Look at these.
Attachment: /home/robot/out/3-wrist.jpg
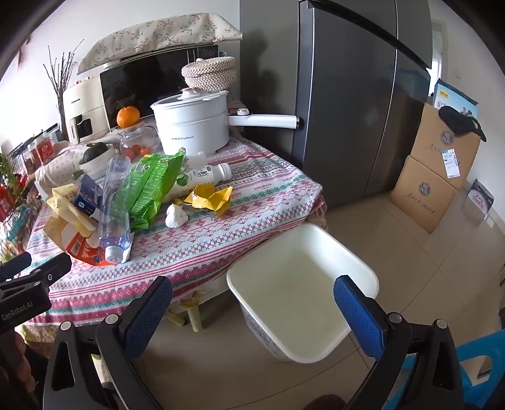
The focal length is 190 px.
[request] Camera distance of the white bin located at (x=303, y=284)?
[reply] Roughly 47.1cm.
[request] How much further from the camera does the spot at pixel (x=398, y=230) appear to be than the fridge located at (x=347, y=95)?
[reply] The spot at pixel (x=398, y=230) is 29.7cm farther back.
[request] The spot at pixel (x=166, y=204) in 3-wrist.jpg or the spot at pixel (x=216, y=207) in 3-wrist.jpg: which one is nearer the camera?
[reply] The spot at pixel (x=216, y=207) in 3-wrist.jpg.
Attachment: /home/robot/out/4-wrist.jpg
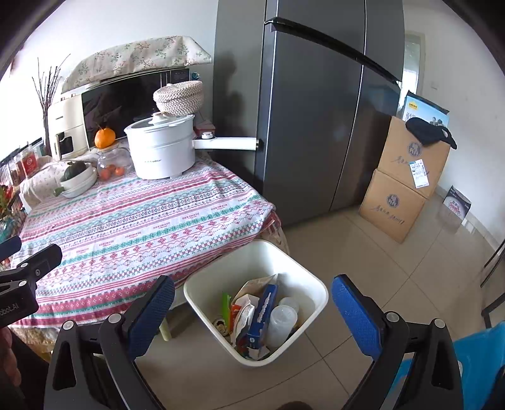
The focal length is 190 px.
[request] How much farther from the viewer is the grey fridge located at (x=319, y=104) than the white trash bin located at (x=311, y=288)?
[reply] 15.5cm, approximately.
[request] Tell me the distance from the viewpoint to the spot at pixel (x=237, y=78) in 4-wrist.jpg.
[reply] 59.9cm.
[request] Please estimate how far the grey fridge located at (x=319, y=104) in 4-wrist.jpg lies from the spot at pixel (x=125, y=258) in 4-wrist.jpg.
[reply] Close to 70.0cm.
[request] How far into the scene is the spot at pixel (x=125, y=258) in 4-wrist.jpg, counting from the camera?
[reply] 32.2cm from the camera.
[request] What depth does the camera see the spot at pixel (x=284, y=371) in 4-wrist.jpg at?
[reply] Maybe 42.3cm.
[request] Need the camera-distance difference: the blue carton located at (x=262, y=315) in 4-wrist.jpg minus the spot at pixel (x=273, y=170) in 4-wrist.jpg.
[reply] Roughly -27.9cm.
